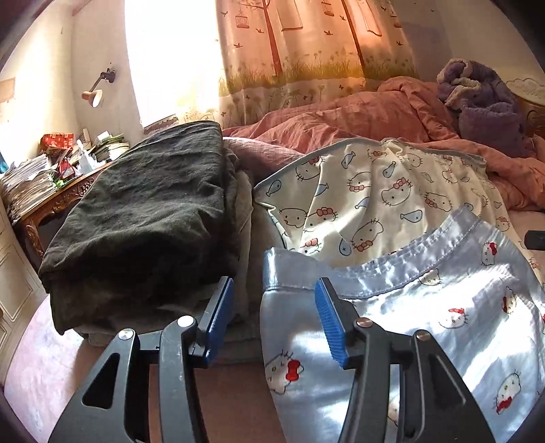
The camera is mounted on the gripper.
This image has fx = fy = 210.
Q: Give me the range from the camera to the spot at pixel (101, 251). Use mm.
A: 104
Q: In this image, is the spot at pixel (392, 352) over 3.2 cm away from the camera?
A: Yes
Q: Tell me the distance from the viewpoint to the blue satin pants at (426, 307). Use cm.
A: 13.7
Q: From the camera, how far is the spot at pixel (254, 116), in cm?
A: 102.6
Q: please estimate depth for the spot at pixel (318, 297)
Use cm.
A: 10.6
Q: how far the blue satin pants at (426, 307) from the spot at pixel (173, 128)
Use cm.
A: 39.0
